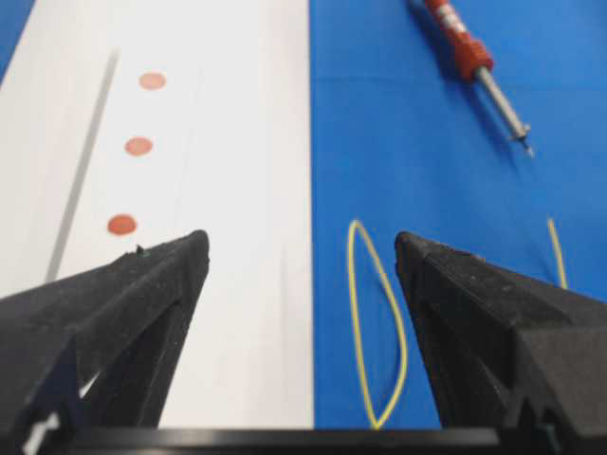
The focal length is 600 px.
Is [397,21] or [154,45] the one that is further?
[397,21]

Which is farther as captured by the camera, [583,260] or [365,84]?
[365,84]

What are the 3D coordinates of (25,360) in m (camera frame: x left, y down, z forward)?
(0.032, 0.016, 0.072)

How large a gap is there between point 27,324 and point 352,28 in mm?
451

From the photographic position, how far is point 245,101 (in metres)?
0.431

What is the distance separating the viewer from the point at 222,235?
0.354 metres

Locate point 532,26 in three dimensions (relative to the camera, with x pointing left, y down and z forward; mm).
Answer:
(-202, -167, 506)

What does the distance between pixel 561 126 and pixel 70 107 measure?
34.8 centimetres

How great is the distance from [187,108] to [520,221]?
0.756ft

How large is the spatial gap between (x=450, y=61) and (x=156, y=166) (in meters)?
0.251

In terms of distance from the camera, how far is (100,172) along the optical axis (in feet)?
1.169

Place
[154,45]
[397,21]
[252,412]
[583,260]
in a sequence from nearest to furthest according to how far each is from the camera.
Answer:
1. [252,412]
2. [583,260]
3. [154,45]
4. [397,21]

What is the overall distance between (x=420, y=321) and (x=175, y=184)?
0.260 metres

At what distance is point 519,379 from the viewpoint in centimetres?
8.1

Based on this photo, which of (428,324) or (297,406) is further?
(297,406)

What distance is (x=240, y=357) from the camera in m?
0.309

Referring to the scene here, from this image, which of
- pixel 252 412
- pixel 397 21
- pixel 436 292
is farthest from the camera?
pixel 397 21

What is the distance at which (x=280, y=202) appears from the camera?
1.232 feet

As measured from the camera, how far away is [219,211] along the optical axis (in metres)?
0.366

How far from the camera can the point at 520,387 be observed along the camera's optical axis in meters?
0.081

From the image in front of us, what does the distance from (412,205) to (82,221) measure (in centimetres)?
20.3

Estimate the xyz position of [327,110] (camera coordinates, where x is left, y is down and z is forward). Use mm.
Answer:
(-25, -83, 440)

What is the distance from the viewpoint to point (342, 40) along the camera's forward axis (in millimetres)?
480
